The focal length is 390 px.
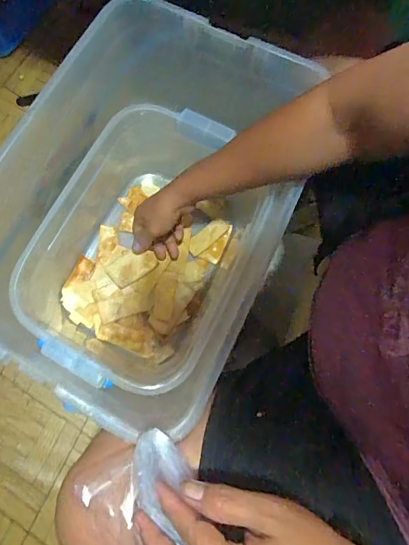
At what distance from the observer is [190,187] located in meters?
0.480

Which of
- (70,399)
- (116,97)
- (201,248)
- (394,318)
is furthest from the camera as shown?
(201,248)

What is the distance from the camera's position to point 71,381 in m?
0.424

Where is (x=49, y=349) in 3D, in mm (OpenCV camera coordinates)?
(-177, 79, 437)

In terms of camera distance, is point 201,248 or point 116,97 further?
point 201,248

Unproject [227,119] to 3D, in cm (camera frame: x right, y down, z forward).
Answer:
(3.3, -25.5, 60.3)

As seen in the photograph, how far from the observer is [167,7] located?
1.519 feet

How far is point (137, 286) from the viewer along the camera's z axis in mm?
627

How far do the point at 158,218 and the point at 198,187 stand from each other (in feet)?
0.249

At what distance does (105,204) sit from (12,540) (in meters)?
0.708

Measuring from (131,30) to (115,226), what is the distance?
305 millimetres

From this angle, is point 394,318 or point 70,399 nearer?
point 394,318

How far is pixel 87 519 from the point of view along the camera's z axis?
0.373 metres

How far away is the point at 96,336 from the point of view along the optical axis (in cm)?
61.8

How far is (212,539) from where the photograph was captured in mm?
298

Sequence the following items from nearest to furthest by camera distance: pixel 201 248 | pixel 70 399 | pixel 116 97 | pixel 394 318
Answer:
pixel 394 318, pixel 70 399, pixel 116 97, pixel 201 248

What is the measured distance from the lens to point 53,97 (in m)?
0.465

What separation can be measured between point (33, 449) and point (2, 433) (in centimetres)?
7.6

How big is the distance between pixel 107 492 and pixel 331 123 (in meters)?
0.382

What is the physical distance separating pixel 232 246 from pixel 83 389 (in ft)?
1.119

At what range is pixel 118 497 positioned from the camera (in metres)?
0.364

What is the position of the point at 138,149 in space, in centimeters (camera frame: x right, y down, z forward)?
(-11.4, -21.2, 61.2)

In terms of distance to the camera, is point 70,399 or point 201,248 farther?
point 201,248
